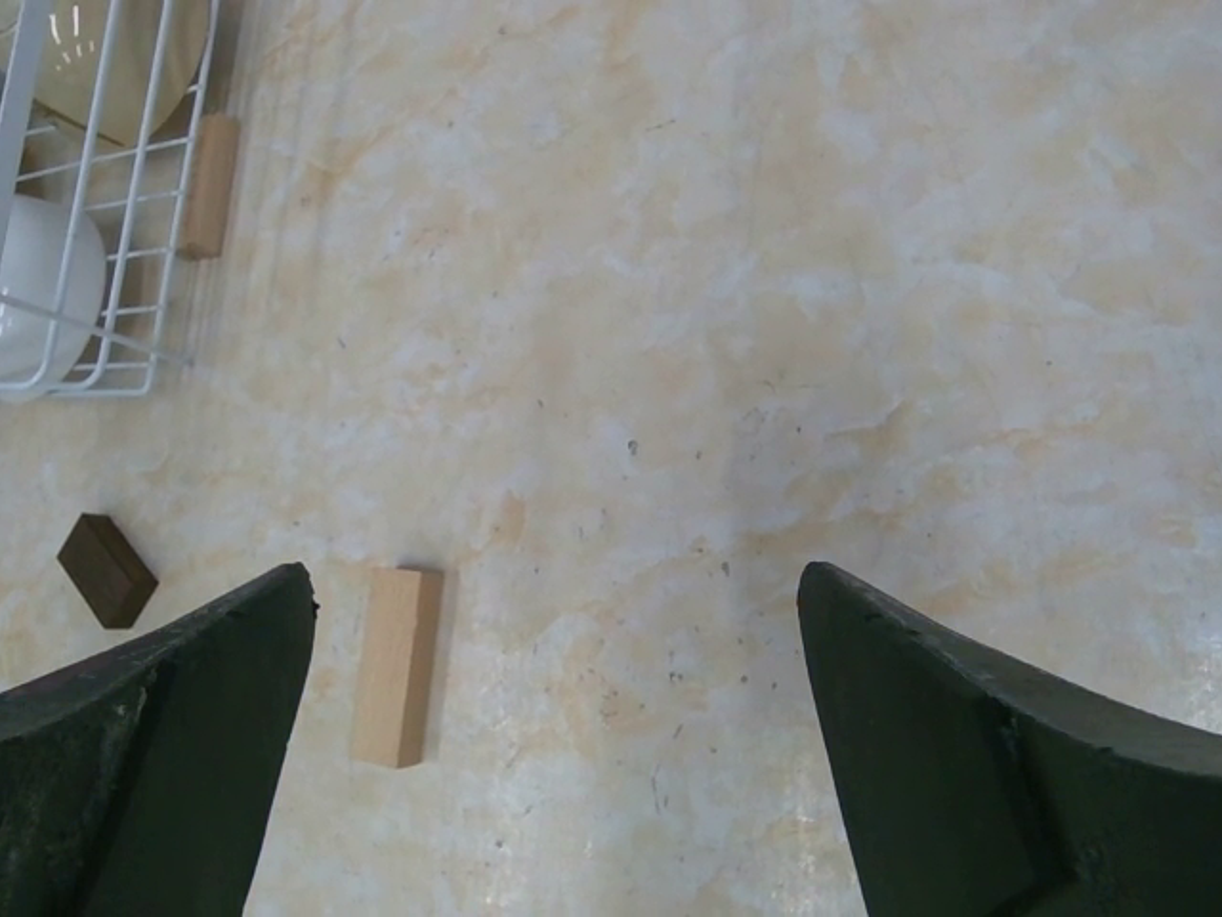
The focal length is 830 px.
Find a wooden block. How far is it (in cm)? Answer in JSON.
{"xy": [405, 597], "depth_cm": 32.2}
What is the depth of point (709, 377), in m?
0.30
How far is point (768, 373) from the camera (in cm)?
28.7
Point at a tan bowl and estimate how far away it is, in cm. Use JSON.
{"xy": [180, 67], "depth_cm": 41.8}
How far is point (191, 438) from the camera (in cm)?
41.6
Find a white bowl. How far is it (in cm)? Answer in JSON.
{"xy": [39, 220], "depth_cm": 40.5}
